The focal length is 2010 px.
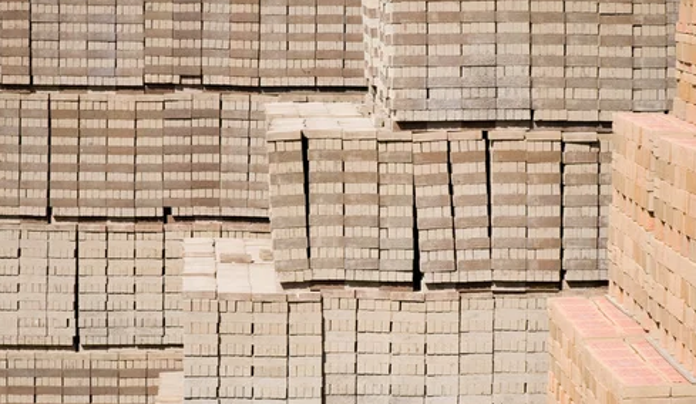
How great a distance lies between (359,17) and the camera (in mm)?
15708

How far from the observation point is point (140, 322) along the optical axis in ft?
52.3

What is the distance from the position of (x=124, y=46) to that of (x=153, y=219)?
4.57 feet

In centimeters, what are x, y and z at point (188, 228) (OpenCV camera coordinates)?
(-126, 21, 1592)

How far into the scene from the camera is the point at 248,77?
15908 mm

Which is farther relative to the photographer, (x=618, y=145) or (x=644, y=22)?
(x=644, y=22)

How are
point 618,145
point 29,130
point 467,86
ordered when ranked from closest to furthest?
1. point 618,145
2. point 467,86
3. point 29,130

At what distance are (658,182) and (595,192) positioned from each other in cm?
294

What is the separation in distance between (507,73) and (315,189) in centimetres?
150

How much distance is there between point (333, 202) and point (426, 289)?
853 mm

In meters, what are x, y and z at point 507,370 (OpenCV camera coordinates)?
(1.07, 1.13, 13.42)

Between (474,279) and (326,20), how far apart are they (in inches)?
128

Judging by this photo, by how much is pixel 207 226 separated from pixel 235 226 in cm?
23

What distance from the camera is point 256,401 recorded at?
43.3 feet

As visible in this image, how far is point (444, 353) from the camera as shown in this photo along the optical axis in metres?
13.4

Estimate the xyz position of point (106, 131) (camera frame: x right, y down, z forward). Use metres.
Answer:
(-1.90, -0.55, 15.76)

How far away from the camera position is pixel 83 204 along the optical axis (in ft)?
52.0

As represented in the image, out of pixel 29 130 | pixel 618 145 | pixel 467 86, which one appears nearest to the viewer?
pixel 618 145

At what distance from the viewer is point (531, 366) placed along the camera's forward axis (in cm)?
1343

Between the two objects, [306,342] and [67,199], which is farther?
[67,199]

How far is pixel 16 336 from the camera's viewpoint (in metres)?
15.9

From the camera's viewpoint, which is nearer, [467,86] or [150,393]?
[467,86]

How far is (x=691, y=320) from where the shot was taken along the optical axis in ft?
32.3
